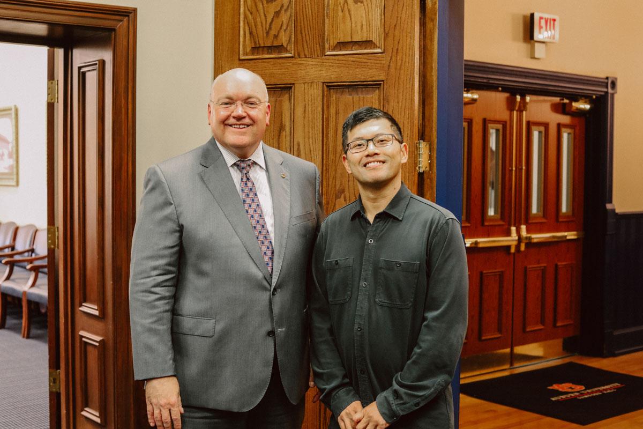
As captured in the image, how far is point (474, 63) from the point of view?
443 centimetres

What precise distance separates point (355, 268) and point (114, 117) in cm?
147

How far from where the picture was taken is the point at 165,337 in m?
1.78

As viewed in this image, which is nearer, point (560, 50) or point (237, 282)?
point (237, 282)

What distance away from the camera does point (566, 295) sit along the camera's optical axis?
209 inches

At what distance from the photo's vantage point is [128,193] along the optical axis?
8.95 ft

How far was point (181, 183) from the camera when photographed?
1845 mm

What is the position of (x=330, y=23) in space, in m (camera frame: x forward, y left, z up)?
(2.48, -0.04, 0.74)

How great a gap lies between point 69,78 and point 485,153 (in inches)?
118

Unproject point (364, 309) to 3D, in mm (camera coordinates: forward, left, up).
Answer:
(1686, -112, -250)

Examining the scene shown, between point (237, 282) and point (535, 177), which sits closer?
point (237, 282)

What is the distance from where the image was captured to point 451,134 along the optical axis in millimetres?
2547

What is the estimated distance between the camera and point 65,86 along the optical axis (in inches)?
119

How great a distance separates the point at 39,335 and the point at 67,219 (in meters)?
3.36

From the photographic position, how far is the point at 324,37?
8.19ft

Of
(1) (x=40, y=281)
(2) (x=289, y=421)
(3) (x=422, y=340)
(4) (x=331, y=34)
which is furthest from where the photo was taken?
(1) (x=40, y=281)

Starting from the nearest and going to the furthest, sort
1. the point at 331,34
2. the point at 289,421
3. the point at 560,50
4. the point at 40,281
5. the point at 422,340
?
the point at 422,340
the point at 289,421
the point at 331,34
the point at 560,50
the point at 40,281

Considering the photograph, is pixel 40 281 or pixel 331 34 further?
pixel 40 281

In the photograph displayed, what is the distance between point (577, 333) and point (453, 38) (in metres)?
3.72

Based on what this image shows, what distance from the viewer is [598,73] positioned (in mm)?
5254

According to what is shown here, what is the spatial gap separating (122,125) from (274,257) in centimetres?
119

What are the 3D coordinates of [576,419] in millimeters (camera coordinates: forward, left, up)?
(3803, -1521, -1218)

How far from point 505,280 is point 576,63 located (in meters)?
1.84
